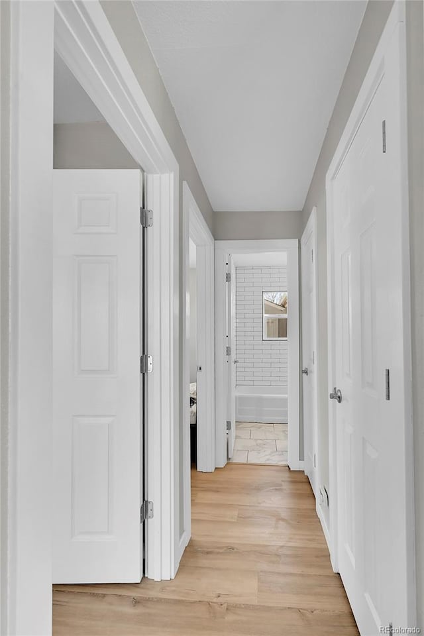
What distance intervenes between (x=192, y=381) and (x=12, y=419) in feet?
19.6

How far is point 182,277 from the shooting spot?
237 centimetres

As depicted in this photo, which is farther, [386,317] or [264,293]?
[264,293]

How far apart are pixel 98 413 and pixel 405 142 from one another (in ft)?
5.55

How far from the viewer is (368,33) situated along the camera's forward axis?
142 centimetres

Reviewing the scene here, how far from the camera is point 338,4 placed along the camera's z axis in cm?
142

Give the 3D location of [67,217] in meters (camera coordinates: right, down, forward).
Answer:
(-0.71, -0.50, 2.01)

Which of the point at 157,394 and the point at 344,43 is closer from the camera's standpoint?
the point at 344,43

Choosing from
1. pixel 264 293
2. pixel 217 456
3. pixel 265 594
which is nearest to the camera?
pixel 265 594

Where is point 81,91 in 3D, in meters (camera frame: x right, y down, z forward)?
(-0.63, -1.10, 1.98)

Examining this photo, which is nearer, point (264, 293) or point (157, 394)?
point (157, 394)

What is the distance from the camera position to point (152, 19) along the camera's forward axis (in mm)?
1509

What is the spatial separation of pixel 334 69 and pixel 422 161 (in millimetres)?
1112

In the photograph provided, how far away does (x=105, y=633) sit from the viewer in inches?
66.7

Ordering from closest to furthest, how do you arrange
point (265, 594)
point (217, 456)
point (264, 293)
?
point (265, 594) → point (217, 456) → point (264, 293)

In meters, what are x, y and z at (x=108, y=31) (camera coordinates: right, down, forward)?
(-0.30, -0.84, 1.19)

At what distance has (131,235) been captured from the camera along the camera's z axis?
6.53 ft

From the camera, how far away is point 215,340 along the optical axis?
3895mm

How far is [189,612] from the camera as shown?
1.82 m

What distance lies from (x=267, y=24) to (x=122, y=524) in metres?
2.26

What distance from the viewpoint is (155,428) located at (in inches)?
80.1

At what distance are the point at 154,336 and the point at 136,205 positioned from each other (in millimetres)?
654

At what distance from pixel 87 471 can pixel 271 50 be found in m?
2.07
